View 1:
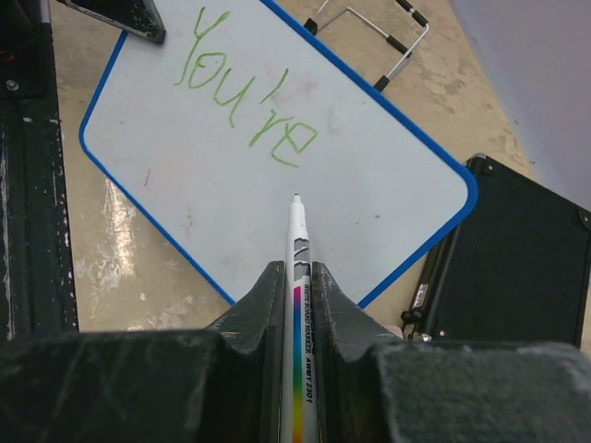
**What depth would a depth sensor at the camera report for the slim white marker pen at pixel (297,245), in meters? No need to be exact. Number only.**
0.15

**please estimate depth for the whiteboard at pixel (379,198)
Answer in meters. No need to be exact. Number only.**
0.25

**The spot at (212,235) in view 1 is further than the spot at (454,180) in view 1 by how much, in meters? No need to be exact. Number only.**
0.07

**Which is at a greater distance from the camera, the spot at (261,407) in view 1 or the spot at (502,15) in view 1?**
spot at (502,15) in view 1

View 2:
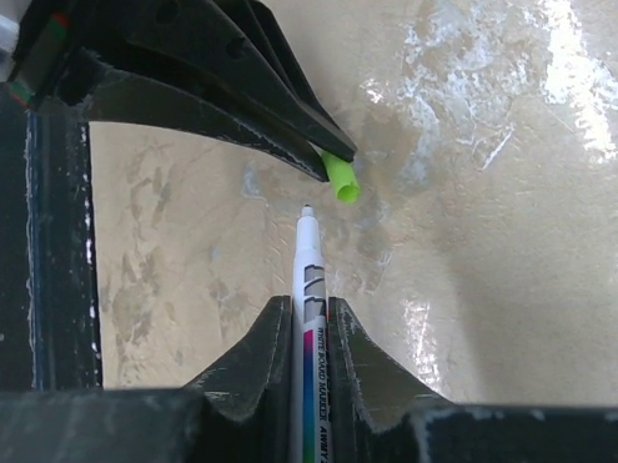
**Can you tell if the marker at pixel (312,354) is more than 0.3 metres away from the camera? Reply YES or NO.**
NO

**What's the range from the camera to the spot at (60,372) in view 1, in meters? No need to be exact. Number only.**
0.03

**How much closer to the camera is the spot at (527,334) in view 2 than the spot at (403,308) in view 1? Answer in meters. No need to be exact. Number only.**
0.28

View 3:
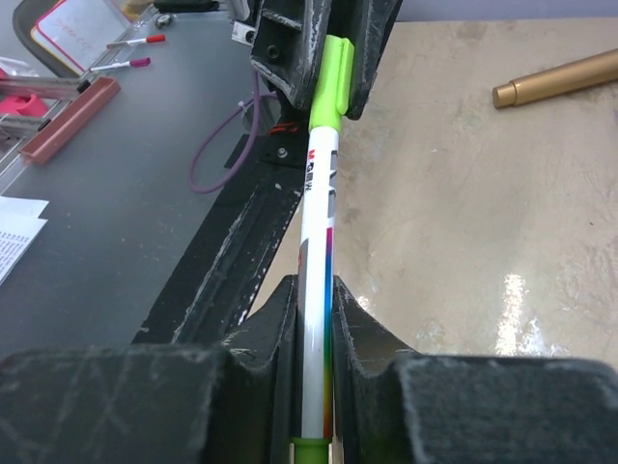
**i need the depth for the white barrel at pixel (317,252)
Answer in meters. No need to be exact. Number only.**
0.11

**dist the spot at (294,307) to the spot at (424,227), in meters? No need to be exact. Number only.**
0.33

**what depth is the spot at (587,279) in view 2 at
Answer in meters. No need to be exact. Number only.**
0.20

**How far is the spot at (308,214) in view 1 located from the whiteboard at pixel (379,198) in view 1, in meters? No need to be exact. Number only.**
0.05

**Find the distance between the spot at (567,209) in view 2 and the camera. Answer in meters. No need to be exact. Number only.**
0.21

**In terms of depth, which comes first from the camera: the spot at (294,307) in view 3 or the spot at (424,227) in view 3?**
spot at (294,307) in view 3

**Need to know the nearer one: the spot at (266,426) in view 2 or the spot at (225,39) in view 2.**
spot at (266,426) in view 2

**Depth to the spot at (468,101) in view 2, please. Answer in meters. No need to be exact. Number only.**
0.24

